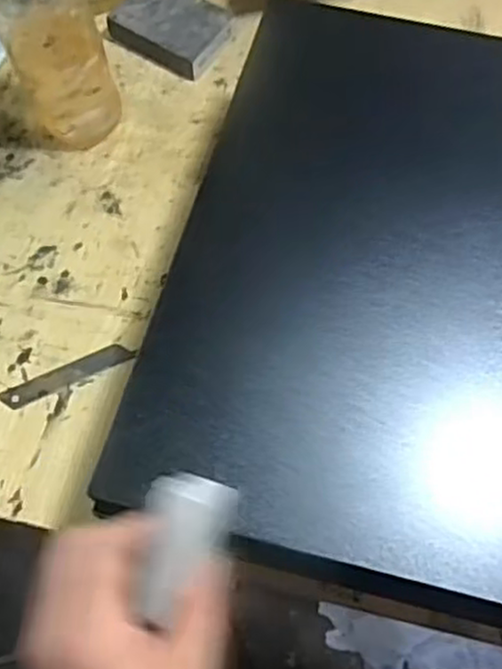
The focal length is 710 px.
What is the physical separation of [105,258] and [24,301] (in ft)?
0.236

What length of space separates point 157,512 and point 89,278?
0.925 ft

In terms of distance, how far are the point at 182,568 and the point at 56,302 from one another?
0.293 m

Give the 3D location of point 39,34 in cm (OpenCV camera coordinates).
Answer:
(-15.1, -21.5, 52.0)

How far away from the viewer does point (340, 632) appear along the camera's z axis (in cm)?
104.3

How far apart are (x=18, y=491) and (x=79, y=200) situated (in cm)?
24.7

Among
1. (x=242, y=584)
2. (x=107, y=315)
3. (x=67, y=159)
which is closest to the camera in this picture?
(x=107, y=315)

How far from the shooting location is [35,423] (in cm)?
53.6

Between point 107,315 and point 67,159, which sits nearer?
point 107,315

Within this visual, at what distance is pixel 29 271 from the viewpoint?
23.22 inches

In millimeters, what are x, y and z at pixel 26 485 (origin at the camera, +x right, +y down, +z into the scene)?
(-160, 108, 518)

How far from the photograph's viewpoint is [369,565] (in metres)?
0.367

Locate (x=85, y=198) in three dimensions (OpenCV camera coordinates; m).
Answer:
(-0.140, -0.115, 0.615)

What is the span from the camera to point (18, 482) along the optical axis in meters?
0.518

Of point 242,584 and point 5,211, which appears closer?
point 5,211

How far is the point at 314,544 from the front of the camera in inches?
14.78

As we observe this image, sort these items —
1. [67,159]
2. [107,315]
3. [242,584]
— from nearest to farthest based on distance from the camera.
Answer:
[107,315] → [67,159] → [242,584]

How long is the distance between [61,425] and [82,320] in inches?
3.32

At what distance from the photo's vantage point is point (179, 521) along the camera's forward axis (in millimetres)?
348

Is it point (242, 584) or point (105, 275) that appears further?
point (242, 584)

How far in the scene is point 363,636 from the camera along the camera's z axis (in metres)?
1.020

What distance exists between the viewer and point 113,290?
0.578 m

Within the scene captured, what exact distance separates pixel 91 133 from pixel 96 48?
0.083 meters
